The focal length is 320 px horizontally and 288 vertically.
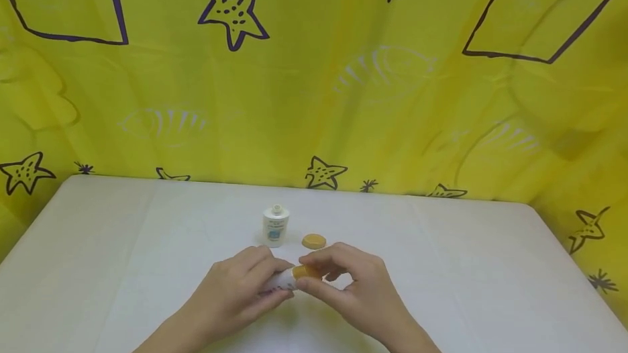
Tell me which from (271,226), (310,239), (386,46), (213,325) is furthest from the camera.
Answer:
(310,239)

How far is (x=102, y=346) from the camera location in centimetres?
41.8

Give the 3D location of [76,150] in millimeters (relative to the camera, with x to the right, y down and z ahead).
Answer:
(-466, -54, 567)

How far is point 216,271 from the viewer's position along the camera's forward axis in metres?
0.390

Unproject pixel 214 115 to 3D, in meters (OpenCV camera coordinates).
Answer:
(-0.173, -0.119, 0.530)

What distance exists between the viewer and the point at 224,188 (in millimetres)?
648

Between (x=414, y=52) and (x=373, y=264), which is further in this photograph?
(x=414, y=52)

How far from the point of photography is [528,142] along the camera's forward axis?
609 mm

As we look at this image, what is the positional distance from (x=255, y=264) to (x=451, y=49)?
41.6 centimetres

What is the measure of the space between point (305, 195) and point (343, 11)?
404 millimetres

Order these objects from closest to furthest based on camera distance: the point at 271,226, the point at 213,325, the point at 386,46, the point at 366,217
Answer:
the point at 213,325 < the point at 386,46 < the point at 271,226 < the point at 366,217

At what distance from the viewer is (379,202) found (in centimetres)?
69.9

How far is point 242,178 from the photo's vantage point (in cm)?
66.5

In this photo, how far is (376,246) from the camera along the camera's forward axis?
0.611 m

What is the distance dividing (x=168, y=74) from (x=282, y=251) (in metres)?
0.376

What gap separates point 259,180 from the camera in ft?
2.199

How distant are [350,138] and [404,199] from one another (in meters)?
0.220

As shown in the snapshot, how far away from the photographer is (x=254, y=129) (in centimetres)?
56.4

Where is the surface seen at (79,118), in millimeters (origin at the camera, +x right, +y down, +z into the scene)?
(-410, -111, 503)

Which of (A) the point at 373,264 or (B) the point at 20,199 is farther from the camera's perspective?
(B) the point at 20,199

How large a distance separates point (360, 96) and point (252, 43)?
0.194 m

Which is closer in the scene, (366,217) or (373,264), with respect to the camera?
(373,264)

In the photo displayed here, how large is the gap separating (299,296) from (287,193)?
236mm
